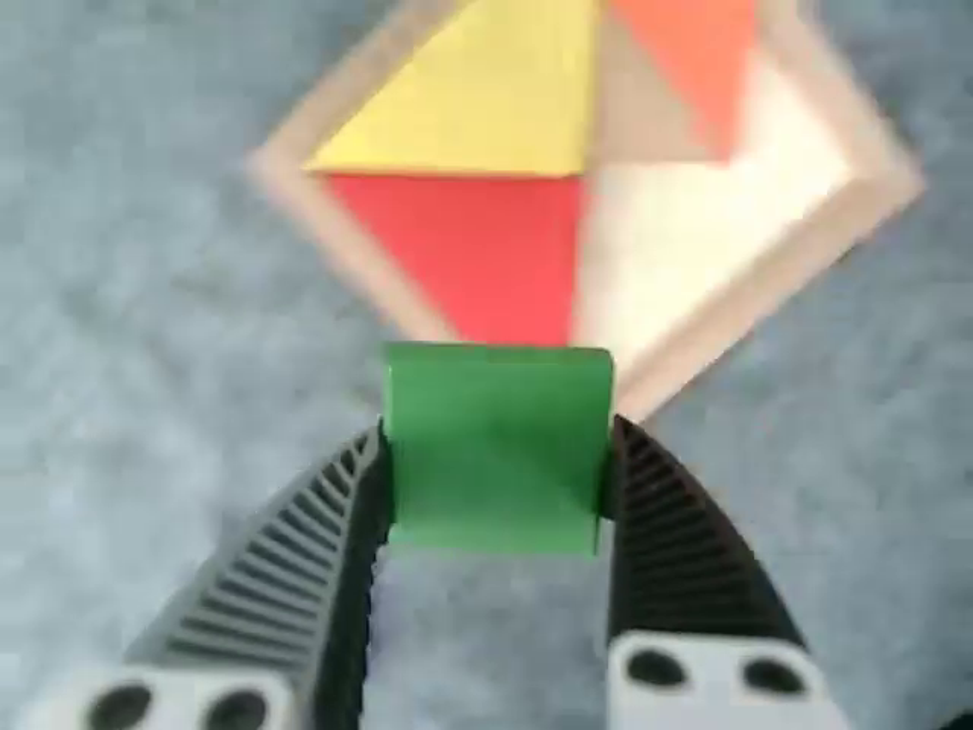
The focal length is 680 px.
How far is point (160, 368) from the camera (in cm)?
19.7
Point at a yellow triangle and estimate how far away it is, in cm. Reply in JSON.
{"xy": [491, 98], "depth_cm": 16.5}
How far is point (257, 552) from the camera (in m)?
0.095
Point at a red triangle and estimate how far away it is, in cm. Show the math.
Location: (488, 244)
Endpoints: (450, 319), (451, 177)
Size in pixels = sqrt((451 - 450)**2 + (319 - 177)**2) = 142 px
Physical size ~ 3.6 cm
Depth = focal length * physical size / size in pixels = 680 * 3.6 / 142 = 17.2 cm
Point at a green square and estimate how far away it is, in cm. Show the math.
Location: (494, 429)
Endpoints: (391, 446), (605, 452)
Size in pixels = sqrt((605 - 391)**2 + (452 - 446)**2) = 214 px
Physical size ~ 3.7 cm
Depth = focal length * physical size / size in pixels = 680 * 3.7 / 214 = 11.8 cm
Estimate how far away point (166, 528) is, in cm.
21.1
